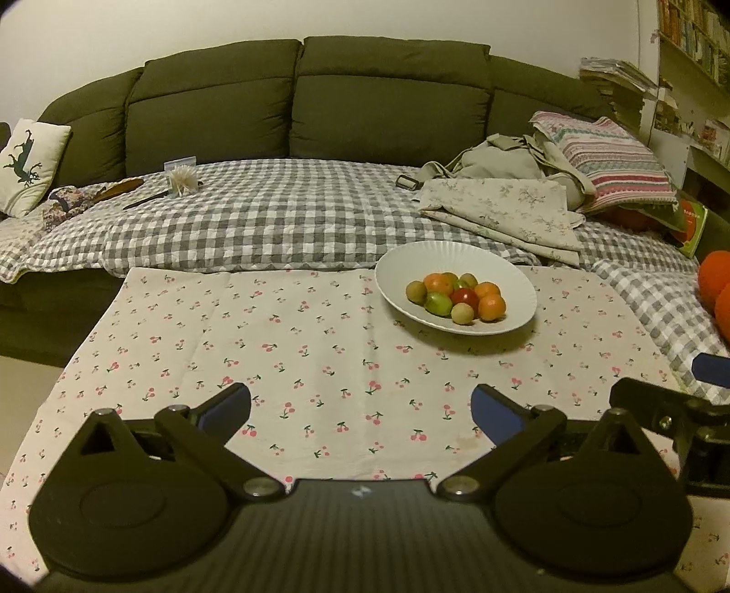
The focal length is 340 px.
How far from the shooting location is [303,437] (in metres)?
0.28

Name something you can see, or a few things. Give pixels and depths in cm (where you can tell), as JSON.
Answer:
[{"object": "green sofa", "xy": [388, 96], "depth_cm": 82.8}, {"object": "white bowl", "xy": [516, 292], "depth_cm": 42.1}, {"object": "striped pillow", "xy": [607, 160], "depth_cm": 56.6}, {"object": "white cushion", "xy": [28, 164]}, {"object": "folded flowery cloth", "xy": [502, 215]}, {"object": "gray checked blanket", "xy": [274, 219], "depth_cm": 50.3}]

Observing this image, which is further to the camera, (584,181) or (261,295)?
(584,181)

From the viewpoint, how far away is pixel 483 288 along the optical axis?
40.2 centimetres

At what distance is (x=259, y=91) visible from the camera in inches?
32.32

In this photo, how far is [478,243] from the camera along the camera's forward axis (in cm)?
51.5

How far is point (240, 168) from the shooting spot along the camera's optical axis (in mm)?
789

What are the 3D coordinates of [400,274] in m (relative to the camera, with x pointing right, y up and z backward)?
(0.054, 0.043, -0.452)

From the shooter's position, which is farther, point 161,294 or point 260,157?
point 260,157

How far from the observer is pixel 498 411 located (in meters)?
0.11

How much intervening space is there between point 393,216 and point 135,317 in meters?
0.42

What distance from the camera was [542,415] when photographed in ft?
0.28

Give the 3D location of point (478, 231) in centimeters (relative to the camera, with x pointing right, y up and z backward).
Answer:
(19.2, 12.2, -52.2)

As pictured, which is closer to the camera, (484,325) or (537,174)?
(484,325)

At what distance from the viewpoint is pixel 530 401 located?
309 mm

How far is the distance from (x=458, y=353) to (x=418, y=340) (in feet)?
0.16

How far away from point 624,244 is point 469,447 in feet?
1.94

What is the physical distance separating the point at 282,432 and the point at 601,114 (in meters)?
1.32
